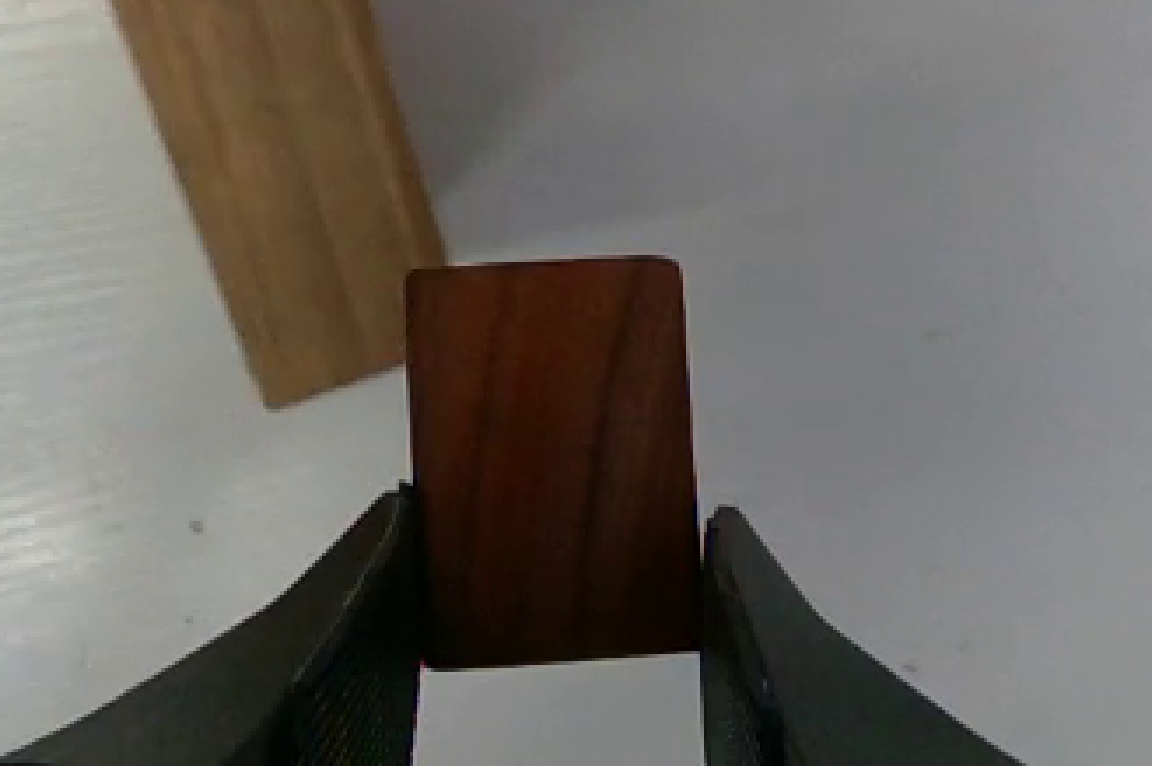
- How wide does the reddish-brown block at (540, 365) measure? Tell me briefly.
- 2.9 centimetres
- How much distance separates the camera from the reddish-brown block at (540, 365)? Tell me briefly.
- The reddish-brown block at (540, 365) sits about 14.4 centimetres away.
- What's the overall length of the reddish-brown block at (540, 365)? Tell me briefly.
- Around 4.2 centimetres, longest side.
